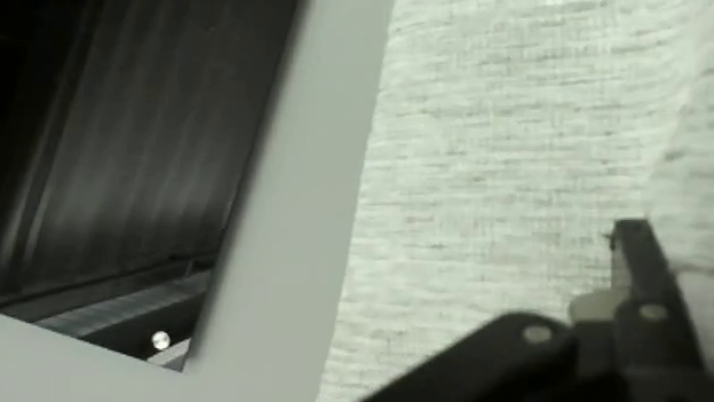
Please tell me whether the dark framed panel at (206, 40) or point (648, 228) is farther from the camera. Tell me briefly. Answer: The dark framed panel at (206, 40) is the farther one.
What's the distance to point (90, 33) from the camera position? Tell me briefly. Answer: 1.25m from the camera.
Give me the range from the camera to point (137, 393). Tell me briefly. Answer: Around 1.12m.
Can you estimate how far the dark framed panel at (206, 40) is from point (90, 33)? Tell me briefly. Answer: Roughly 0.17m in a straight line.
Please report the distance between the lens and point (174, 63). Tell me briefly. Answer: It's about 1.21m away.
